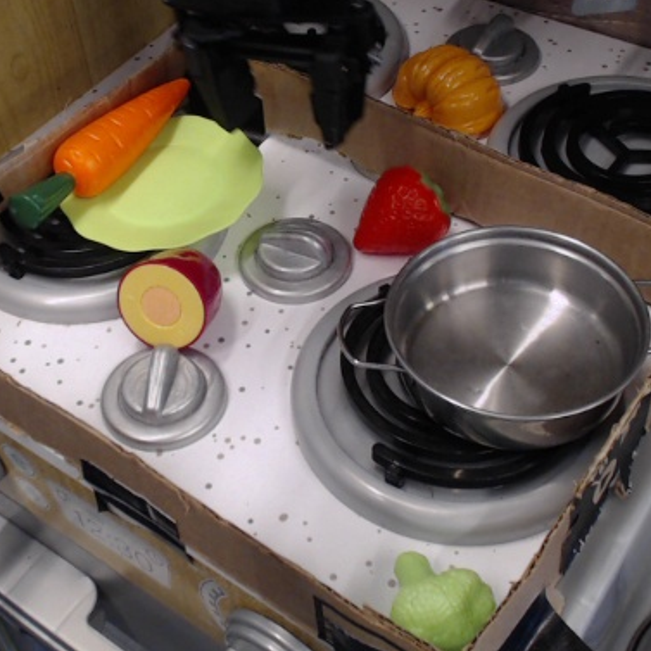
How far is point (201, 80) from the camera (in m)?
0.478
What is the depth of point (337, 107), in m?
0.449
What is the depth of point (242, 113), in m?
0.502
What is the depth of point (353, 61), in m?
0.439
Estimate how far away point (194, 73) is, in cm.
47.8
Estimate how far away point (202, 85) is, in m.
0.480
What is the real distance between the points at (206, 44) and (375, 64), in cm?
7.8
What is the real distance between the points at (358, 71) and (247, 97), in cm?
7.9
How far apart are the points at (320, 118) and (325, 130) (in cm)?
0.7
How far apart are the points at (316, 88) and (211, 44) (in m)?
0.056
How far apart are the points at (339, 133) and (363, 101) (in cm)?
2.2
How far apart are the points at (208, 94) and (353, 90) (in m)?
0.067
